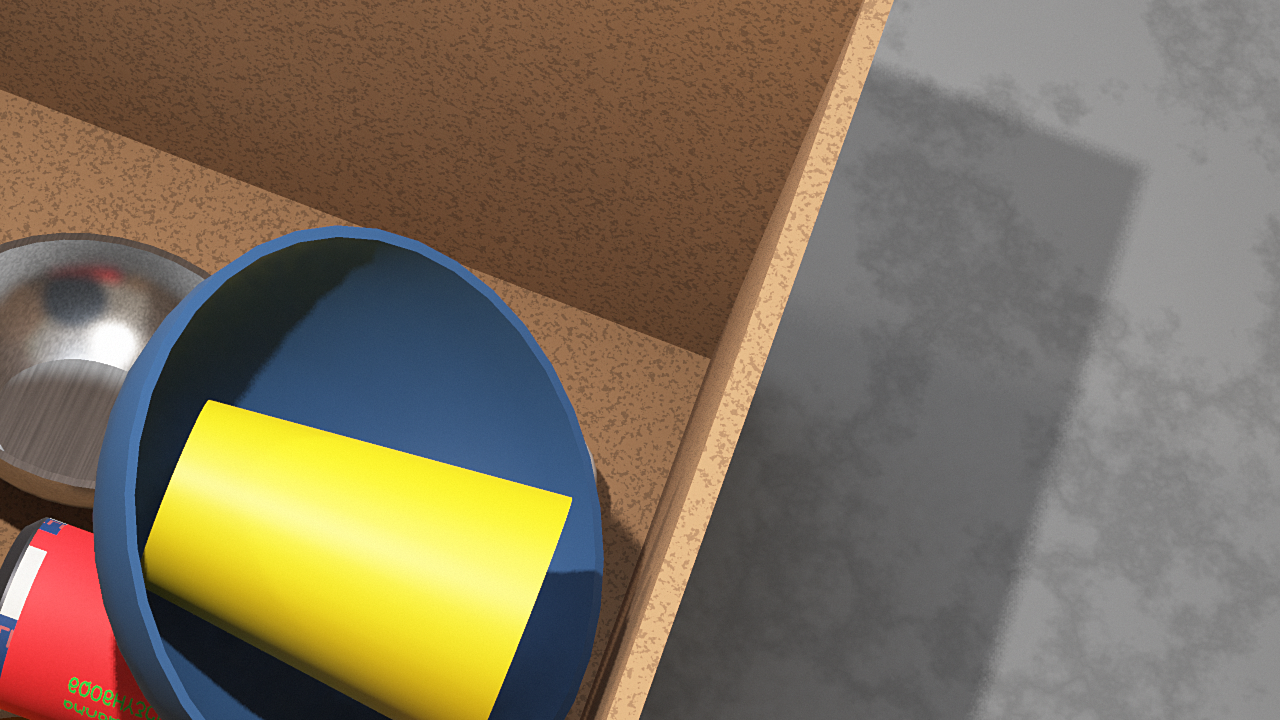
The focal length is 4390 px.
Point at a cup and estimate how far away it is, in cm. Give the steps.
Pixel: (354, 560)
Opposite edges: (167, 490), (525, 624)
Apparent size = sqrt((525 - 167)^2 + (624 - 490)^2) = 382 px
Actual size: about 9.5 cm
Distance from the camera = focal length * actual size / apparent size = 4390 * 9.5 / 382 = 109.2 cm
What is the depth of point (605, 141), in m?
1.275
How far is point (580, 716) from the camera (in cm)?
128.7
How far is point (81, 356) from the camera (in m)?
1.309
